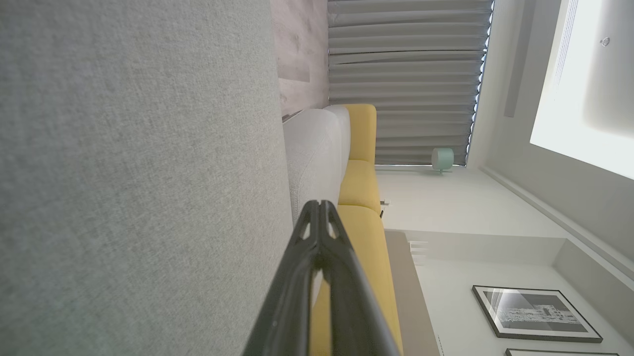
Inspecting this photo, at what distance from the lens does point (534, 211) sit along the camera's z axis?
2.24 meters

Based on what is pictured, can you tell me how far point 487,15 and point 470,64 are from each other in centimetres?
58.0

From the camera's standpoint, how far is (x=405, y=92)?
3373 mm

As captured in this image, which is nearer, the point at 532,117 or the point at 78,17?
the point at 78,17

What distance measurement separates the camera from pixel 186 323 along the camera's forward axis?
0.497 feet

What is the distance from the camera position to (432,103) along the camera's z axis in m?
3.38

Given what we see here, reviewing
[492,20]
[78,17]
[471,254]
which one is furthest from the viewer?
[492,20]

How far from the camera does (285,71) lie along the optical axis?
4.968ft

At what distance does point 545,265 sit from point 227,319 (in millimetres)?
2687

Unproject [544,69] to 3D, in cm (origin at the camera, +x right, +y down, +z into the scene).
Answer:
(240.8, -125.9, 243.0)

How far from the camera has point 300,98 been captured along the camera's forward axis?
1.92 metres

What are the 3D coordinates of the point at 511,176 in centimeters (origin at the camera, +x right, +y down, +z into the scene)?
(238.9, -14.3, 290.3)

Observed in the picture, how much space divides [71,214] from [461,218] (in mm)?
2516

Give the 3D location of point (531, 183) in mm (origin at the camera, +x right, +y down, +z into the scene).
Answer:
(2350, -51, 2572)

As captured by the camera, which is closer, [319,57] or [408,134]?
[319,57]

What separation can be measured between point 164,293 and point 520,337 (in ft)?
6.51

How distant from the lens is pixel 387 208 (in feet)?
7.83

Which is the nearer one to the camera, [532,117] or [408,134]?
[532,117]

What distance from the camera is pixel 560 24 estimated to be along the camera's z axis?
2.19 m

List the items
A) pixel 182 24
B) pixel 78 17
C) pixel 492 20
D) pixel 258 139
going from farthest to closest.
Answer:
pixel 492 20 → pixel 258 139 → pixel 182 24 → pixel 78 17

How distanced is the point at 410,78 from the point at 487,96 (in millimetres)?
1055

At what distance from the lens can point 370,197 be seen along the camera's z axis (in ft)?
6.27

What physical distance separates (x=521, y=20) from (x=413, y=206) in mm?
2704
